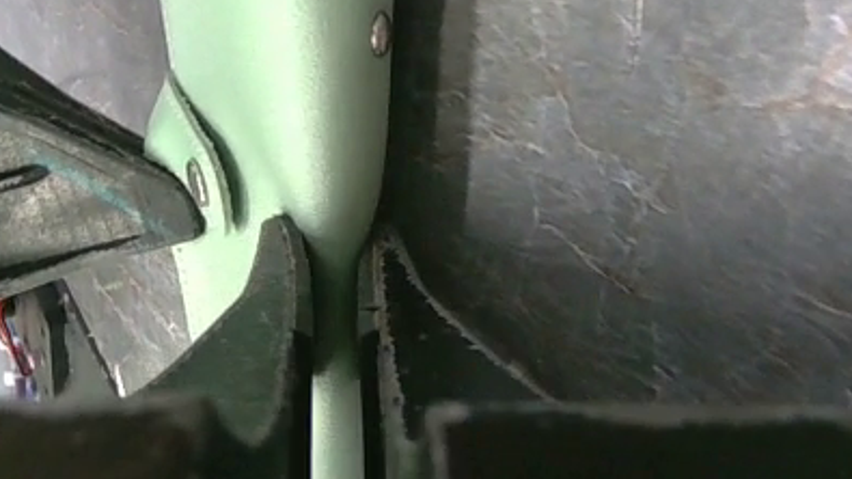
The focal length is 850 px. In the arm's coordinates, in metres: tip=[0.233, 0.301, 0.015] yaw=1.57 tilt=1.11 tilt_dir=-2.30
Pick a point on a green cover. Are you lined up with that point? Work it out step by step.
Green cover: pixel (277, 93)
Going straight down, the gripper lands at: (382, 230)
Error right in the picture ≈ 0.002 m
Error up in the picture ≈ 0.028 m
Picture right, in the arm's axes = (cos(yaw), sin(yaw)) = (cos(1.57), sin(1.57)) = (0.001, 1.000)
Picture up, in the arm's axes = (-sin(yaw), cos(yaw)) = (-1.000, 0.001)
Move = error right × picture right + error up × picture up = 0.002 × (0.001, 1.000) + 0.028 × (-1.000, 0.001) = (-0.028, 0.002) m
Goal = tip + move = (0.233, 0.301) + (-0.028, 0.002) = (0.205, 0.303) m
Length of the move = √((-0.028)² + 0.002²) = 0.028 m
Lined up (within 0.02 m)? 0.028 ≥ 0.02, so no
